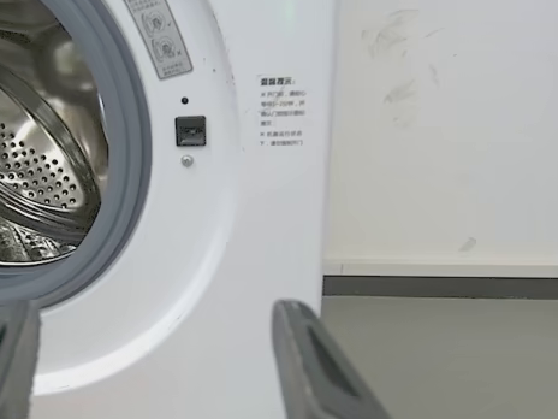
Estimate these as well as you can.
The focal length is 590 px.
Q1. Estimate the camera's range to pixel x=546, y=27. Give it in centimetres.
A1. 100.9cm

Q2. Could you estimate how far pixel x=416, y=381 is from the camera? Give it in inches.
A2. 37.4in

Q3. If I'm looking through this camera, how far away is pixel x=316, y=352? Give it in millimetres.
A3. 102mm

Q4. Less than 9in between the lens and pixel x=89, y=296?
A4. No

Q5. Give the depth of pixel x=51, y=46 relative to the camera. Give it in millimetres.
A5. 795mm

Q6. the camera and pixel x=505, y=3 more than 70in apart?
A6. No

